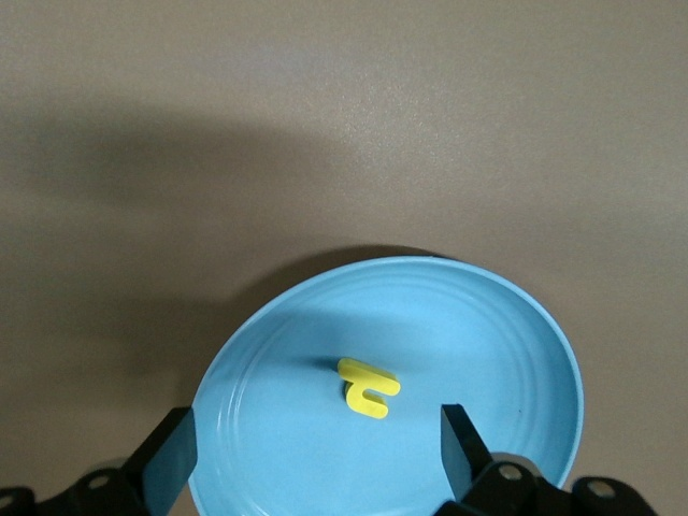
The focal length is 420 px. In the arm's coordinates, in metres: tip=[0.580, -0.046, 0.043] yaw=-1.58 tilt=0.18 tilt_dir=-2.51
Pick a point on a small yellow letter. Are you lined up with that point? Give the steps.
Small yellow letter: at (361, 376)
Going straight down, the gripper lands at: (313, 359)
Error right in the image ≈ 0.023 m
Error up in the image ≈ -0.007 m
Image right, in the arm's axes = (cos(yaw), sin(yaw)) = (cos(-1.58), sin(-1.58)) = (-0.009, -1.000)
Image up, in the arm's axes = (-sin(yaw), cos(yaw)) = (1.000, -0.009)
Move = error right × image right + error up × image up = 0.023 × (-0.009, -1.000) + (-0.007) × (1.000, -0.009) = (-0.007, -0.023) m
Goal = tip + move = (0.580, -0.046) + (-0.007, -0.023) = (0.573, -0.069) m
Distance to move = √((-0.007)² + (-0.023)²) = 0.024 m
Lined up (within 0.02 m)? 0.024 ≥ 0.02, so no
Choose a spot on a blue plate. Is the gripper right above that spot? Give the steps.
Blue plate: at (464, 339)
Going straight down, the gripper lands at: (313, 359)
Error right in the image ≈ 0.078 m
Error up in the image ≈ 0.006 m
Image right, in the arm's axes = (cos(yaw), sin(yaw)) = (cos(-1.58), sin(-1.58)) = (-0.009, -1.000)
Image up, in the arm's axes = (-sin(yaw), cos(yaw)) = (1.000, -0.009)
Move = error right × image right + error up × image up = 0.078 × (-0.009, -1.000) + 0.006 × (1.000, -0.009) = (0.005, -0.078) m
Goal = tip + move = (0.580, -0.046) + (0.005, -0.078) = (0.585, -0.124) m
Distance to move = √(0.005² + (-0.078)²) = 0.078 m
Lined up (within 0.02 m)? 0.078 ≥ 0.02, so no
